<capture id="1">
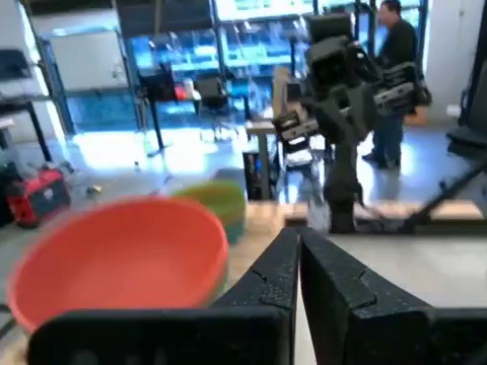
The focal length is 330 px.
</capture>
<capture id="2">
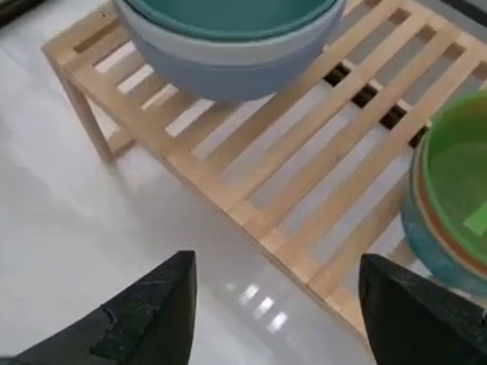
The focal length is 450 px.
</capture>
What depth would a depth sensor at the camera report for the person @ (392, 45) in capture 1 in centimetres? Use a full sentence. The depth of the person @ (392, 45) in capture 1 is 271 centimeters.
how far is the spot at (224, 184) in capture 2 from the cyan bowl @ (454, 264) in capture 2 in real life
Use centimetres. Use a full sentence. A straight line from the cyan bowl @ (454, 264) in capture 2 to the spot at (224, 184) in capture 2 would be 15 centimeters long.
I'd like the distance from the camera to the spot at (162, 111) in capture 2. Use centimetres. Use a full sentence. Looking through the camera, the spot at (162, 111) in capture 2 is about 33 centimeters away.
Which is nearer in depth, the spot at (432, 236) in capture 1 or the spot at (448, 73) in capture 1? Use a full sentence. Comparing the spot at (432, 236) in capture 1 with the spot at (448, 73) in capture 1, the nearer to the camera is the spot at (432, 236) in capture 1.
